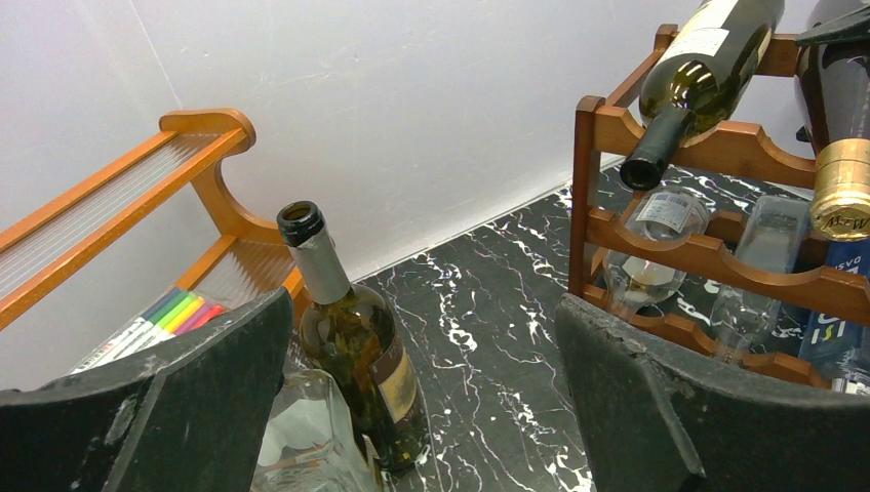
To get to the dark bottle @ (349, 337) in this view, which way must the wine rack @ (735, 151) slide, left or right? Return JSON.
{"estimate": "left"}
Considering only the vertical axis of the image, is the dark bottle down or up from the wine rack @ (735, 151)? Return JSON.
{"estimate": "down"}
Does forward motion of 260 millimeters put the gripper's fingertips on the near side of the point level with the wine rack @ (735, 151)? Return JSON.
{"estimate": false}
